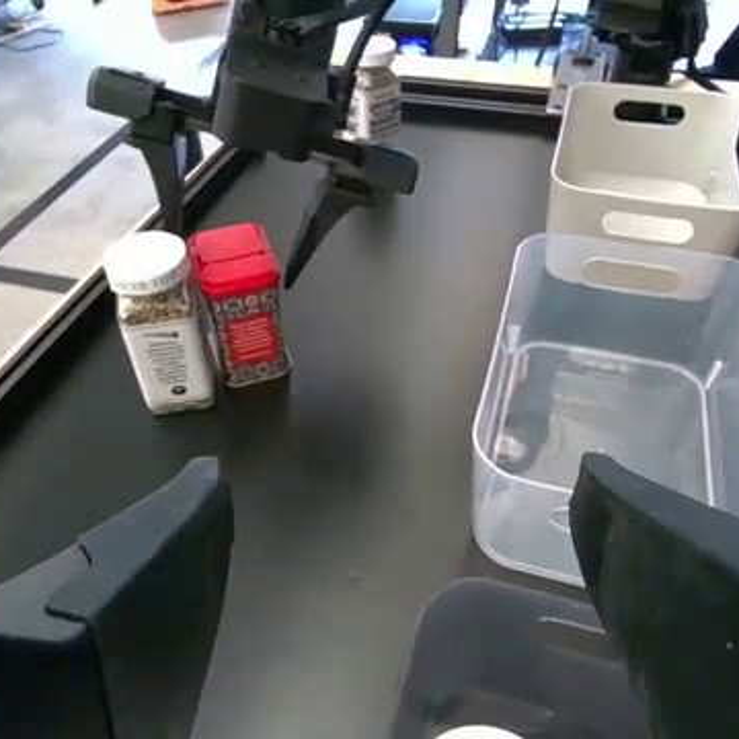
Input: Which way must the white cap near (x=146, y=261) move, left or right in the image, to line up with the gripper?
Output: right
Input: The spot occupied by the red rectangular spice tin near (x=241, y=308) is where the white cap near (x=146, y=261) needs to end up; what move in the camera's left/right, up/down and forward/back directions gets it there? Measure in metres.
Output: right by 0.046 metres, down by 0.022 metres, forward by 0.042 metres
